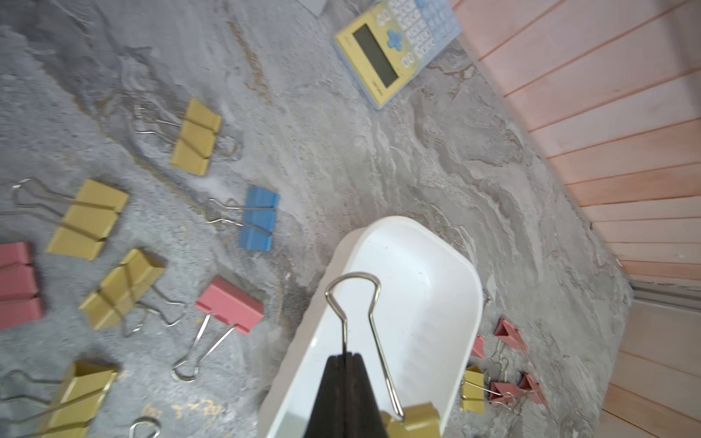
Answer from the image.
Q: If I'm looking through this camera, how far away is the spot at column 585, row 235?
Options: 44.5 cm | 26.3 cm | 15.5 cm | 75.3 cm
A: 44.5 cm
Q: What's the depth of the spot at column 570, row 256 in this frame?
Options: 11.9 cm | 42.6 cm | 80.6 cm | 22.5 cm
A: 42.6 cm
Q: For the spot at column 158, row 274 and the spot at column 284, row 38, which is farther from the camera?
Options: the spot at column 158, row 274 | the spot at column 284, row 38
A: the spot at column 284, row 38
